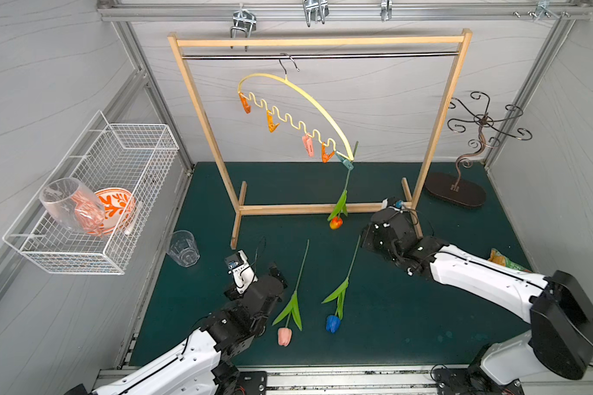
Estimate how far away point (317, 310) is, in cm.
86.9
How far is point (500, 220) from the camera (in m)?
1.086
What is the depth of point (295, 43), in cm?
64.7
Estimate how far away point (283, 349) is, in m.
0.800
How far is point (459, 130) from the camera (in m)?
0.867
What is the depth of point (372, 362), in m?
0.787
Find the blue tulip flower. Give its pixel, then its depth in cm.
(333, 321), 82.5 cm
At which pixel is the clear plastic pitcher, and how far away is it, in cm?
(63, 200), 49.2 cm
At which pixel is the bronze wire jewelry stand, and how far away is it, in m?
(467, 193), 1.127 m
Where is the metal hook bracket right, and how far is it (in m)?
(543, 7), 0.786 m
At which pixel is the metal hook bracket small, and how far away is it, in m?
(385, 9), 0.808 m
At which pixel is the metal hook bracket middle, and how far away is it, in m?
(315, 7), 0.785 m
